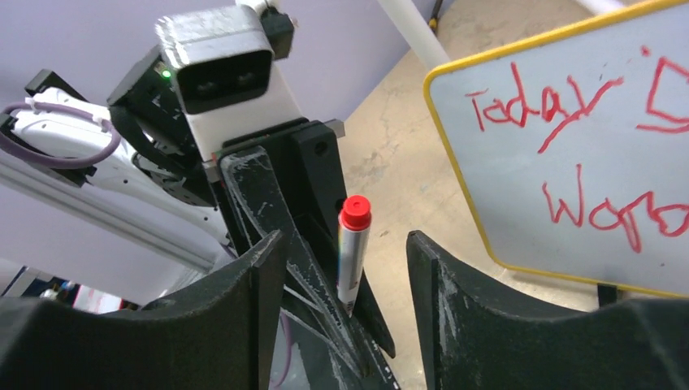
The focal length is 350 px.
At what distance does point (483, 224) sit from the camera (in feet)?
1.078

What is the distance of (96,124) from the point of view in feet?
1.141

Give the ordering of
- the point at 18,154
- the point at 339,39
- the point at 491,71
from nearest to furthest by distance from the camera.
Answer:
the point at 491,71
the point at 18,154
the point at 339,39

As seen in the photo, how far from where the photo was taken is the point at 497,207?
30.6 cm

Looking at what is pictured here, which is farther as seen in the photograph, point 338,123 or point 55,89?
point 55,89

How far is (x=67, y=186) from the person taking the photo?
686 millimetres

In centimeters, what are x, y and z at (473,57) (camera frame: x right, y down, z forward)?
(8.3, -9.6, 23.8)

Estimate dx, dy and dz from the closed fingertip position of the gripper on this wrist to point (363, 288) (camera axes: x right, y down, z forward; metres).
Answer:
(0.008, 0.017, 0.026)

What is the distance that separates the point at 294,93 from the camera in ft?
2.424

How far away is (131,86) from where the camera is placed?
0.642 feet

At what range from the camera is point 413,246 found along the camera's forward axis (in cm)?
14.2

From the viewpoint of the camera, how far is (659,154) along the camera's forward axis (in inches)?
7.99

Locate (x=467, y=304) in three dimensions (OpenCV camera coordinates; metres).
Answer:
(0.030, 0.027, 0.090)

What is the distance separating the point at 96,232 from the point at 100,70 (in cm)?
37.2

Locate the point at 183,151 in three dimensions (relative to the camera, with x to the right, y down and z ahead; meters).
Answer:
(-0.110, -0.032, 0.231)

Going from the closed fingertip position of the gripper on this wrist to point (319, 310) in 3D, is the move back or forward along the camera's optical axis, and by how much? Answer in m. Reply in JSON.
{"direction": "forward", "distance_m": 0.026}

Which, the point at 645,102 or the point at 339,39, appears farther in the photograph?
the point at 339,39

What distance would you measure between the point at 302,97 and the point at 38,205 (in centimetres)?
58.3

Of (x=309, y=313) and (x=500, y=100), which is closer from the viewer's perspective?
(x=309, y=313)

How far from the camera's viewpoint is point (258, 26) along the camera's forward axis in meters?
0.145

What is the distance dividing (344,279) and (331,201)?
0.049 meters

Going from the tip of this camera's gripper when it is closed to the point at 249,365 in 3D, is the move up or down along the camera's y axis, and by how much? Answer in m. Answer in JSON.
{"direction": "down", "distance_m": 0.026}

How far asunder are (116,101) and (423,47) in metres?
0.274

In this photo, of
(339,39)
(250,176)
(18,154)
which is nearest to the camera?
(250,176)

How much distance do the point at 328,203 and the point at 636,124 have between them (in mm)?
183

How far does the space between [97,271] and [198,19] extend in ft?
2.969

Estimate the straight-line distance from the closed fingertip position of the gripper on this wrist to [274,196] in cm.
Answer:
5.0
